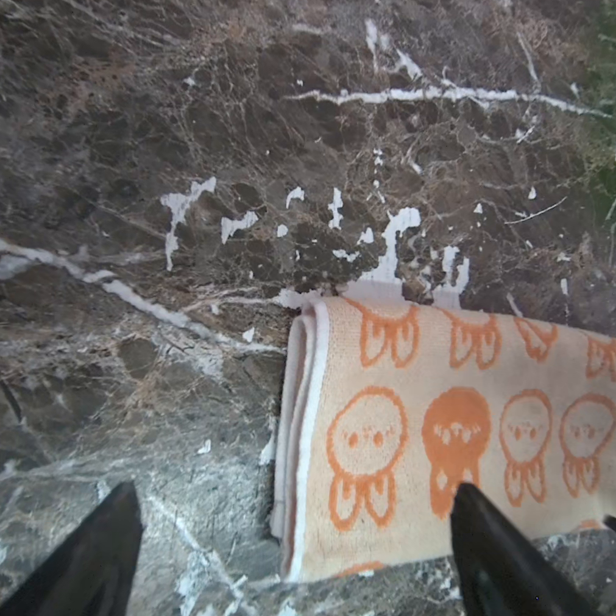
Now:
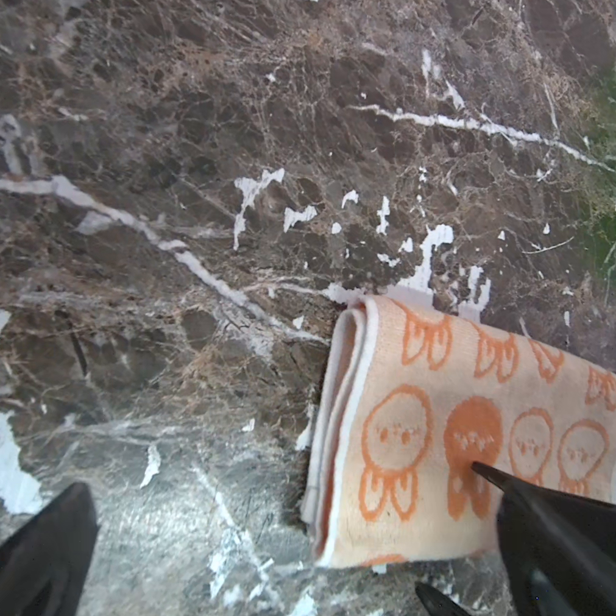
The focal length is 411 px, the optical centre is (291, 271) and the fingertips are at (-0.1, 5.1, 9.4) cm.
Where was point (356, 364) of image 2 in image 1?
[309, 373]
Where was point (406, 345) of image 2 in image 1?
[365, 346]
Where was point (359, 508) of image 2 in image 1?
[331, 518]
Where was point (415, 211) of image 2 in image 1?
[373, 198]
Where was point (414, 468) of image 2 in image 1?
[390, 470]
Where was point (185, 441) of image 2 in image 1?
[136, 471]
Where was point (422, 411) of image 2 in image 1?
[395, 410]
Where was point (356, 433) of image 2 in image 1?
[319, 443]
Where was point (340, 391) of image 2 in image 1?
[297, 402]
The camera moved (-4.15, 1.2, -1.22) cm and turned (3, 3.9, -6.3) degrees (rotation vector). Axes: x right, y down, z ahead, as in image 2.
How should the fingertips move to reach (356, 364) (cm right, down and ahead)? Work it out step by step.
In image 1: (309, 373)
Lens distortion: small
Without the rotation = (309, 373) rotated by (-3, -3.9, 6.3) degrees = (268, 396)
Shift in x = 268 - 356 = -88 px
Pixels from centre = 268 - 291 = -23 px
Depth = (focal length * move right - pixels from centre * move ahead) / shift = (411 * (-4.15) - (-23) * (-1.22)) / (-88) = (-1705.65 - 28.06) / (-88) = -1733.71 / (-88) = 19.7 cm
Right of the camera ~ 3.1 cm
Down from the camera ~ 4.2 cm
From the fingertips = (right, down, depth) - fingertips = (3.1, 4.2, 19.7) - (-0.1, 5.1, 9.4) = (3.2, -0.9, 10.3) cm
Between the fingers? no
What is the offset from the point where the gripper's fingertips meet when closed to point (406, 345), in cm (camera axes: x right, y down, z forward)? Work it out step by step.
In image 1: (365, 346)
Lens distortion: small
Without the rotation = (365, 346) rotated by (-3, -3.9, 6.3) degrees = (327, 374)
Shift in x = 327 - 406 = -79 px
Pixels from centre = 327 - 291 = 36 px
Depth = (focal length * move right - pixels from centre * move ahead) / shift = (411 * (-4.15) - 36 * (-1.22)) / (-79) = (-1705.65 - (-43.92)) / (-79) = -1661.73 / (-79) = 21.0 cm
Right of the camera ~ 5.9 cm
Down from the camera ~ 3.5 cm
From the fingertips = (right, down, depth) - fingertips = (5.9, 3.5, 21.0) - (-0.1, 5.1, 9.4) = (6.0, -1.6, 11.6) cm
Between the fingers? no
